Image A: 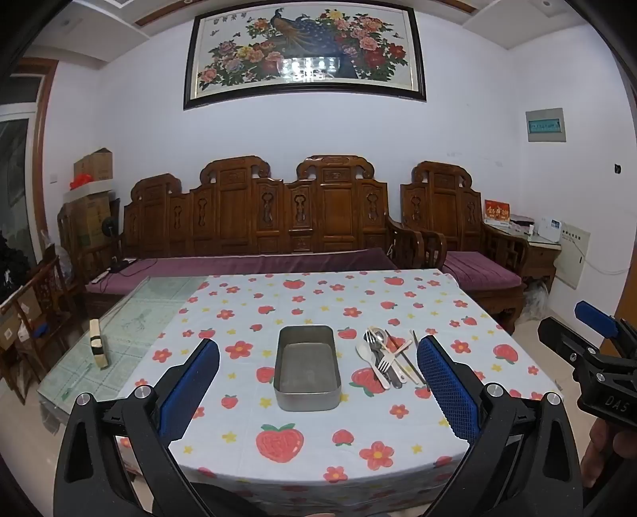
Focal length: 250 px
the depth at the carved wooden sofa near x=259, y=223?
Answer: 160.2 cm
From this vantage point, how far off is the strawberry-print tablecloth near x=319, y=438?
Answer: 34.4 cm
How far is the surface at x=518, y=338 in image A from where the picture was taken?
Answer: 118.6 cm
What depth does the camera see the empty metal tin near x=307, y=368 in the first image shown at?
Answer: 50.6 cm
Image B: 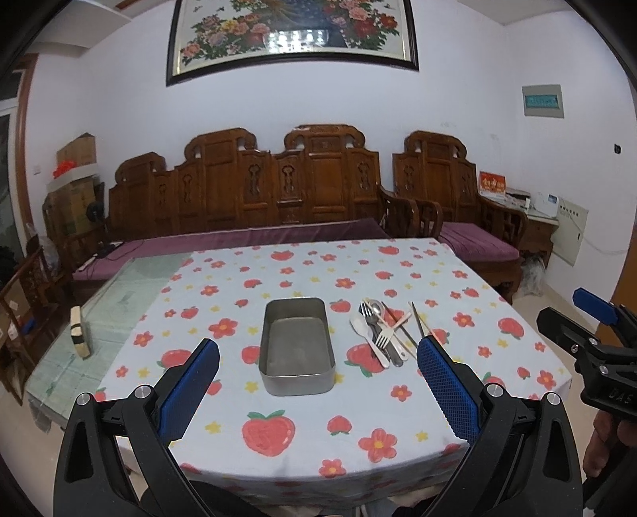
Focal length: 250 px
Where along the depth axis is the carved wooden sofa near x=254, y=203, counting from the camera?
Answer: 150.2 cm
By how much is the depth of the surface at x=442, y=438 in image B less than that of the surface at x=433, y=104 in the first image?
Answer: 111.2 cm
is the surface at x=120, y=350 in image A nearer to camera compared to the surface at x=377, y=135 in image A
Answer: Yes
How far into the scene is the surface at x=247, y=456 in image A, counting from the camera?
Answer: 30.0 cm
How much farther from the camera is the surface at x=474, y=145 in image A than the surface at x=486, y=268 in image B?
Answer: 37.4 cm
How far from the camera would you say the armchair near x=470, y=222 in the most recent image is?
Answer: 156.4 cm
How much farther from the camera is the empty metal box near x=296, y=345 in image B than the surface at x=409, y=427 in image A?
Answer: 12.2 cm
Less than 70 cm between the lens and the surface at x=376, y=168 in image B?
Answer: No
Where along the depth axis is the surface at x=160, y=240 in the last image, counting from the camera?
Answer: 143.2 cm
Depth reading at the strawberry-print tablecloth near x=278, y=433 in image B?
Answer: 30.1 cm
